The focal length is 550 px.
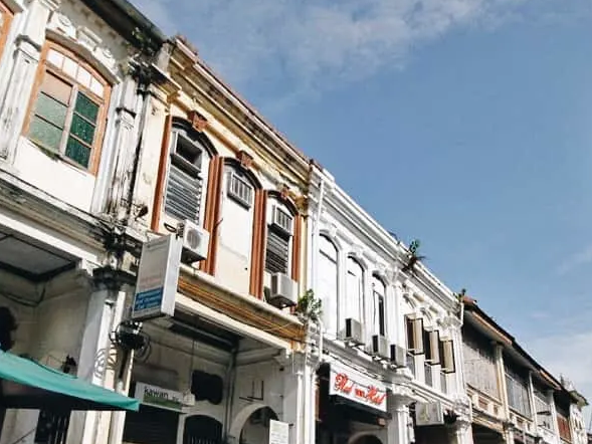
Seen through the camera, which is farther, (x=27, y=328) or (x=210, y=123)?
(x=210, y=123)

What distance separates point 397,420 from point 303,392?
198 inches

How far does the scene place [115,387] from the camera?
8.91 m

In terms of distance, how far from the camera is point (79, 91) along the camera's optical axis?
1064cm

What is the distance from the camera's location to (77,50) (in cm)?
1089

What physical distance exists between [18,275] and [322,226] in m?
8.14

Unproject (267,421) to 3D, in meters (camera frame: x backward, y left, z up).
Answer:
(-13.80, 0.73, -5.18)

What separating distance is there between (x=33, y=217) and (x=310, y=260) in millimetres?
7476

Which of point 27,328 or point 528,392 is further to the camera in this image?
point 528,392

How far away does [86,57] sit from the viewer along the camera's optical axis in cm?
1102

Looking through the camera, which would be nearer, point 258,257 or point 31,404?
point 31,404

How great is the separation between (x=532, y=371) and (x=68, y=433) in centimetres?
2655

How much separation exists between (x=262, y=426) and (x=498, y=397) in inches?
564

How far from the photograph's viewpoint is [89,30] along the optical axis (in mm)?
11281

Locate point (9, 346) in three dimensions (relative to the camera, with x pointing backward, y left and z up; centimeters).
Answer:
(-974, 506, -223)

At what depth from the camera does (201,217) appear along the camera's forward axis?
12.1 m

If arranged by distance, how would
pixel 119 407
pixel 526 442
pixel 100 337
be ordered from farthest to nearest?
pixel 526 442, pixel 100 337, pixel 119 407

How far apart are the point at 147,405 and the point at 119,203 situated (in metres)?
4.26

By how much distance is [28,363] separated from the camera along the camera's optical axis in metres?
7.05

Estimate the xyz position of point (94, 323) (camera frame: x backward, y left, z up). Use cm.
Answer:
(-907, 330, -171)

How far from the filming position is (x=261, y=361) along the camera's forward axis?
13.2m

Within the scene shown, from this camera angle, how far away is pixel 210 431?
41.4ft

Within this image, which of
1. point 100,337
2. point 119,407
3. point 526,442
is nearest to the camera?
point 119,407
